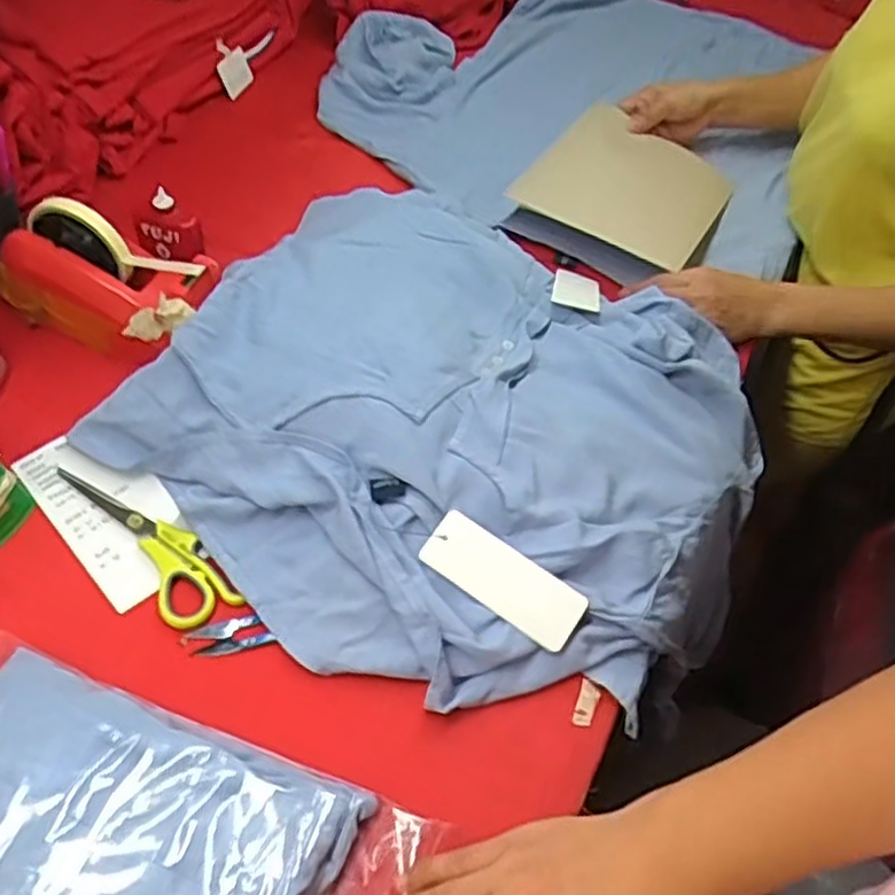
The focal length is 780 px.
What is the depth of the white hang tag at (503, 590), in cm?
55.9
